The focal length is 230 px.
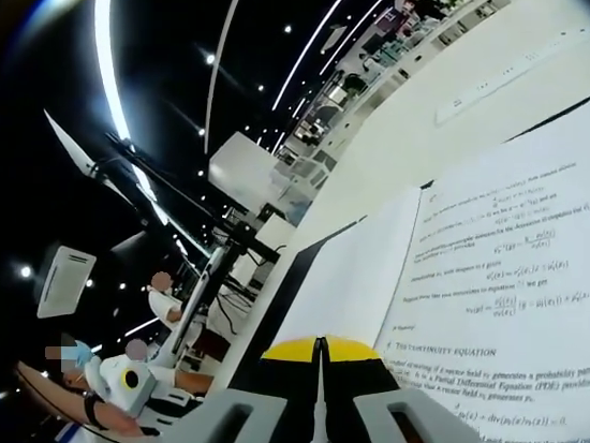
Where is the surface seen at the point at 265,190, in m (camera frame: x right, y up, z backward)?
(-0.574, 0.605, -4.346)

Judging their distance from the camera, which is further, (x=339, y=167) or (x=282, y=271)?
(x=339, y=167)

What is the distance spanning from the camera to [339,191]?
0.440 m

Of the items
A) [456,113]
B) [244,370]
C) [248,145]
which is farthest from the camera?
[248,145]

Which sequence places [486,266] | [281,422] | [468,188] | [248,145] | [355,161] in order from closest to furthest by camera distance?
1. [281,422]
2. [486,266]
3. [468,188]
4. [355,161]
5. [248,145]

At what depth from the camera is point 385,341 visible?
97 mm

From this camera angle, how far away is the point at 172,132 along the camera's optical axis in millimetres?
3146

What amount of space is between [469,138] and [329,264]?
0.630 feet

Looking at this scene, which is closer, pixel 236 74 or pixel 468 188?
pixel 468 188

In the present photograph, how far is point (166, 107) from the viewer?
8.769ft

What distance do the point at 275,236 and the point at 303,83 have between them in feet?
14.884

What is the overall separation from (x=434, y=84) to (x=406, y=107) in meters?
0.091

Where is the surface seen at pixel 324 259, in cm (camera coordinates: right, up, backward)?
(3.6, -4.6, -27.1)

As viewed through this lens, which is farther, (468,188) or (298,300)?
(298,300)

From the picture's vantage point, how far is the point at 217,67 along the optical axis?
247.3cm

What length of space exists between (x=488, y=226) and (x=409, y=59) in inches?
86.86

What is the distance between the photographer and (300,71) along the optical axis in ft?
15.133

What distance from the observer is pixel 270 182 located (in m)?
4.414

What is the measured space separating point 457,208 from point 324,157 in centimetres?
309.1

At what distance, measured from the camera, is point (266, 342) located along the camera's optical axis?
26.3cm

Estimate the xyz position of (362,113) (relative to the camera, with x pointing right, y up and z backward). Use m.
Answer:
(0.739, 1.266, -2.319)

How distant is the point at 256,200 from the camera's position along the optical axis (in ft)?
14.488
